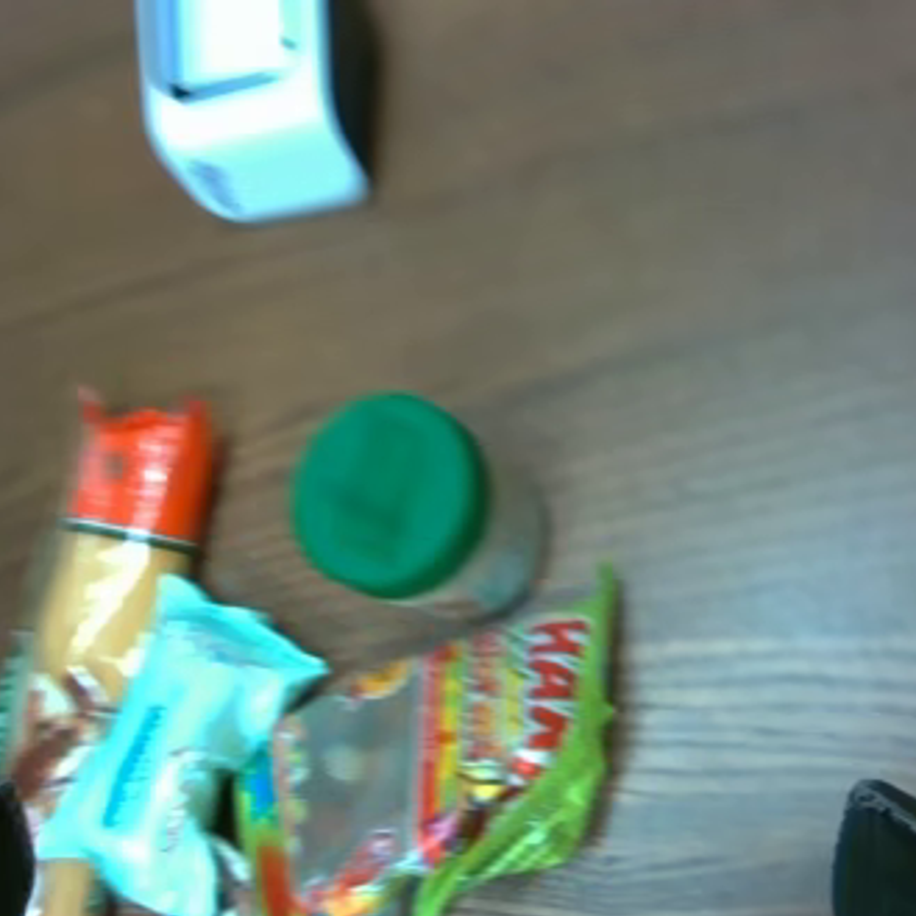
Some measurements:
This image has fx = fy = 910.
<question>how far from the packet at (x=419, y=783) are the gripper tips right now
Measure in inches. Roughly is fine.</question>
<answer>8 in</answer>
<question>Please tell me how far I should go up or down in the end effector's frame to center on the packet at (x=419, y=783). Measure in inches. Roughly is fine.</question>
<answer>down: 5 in</answer>
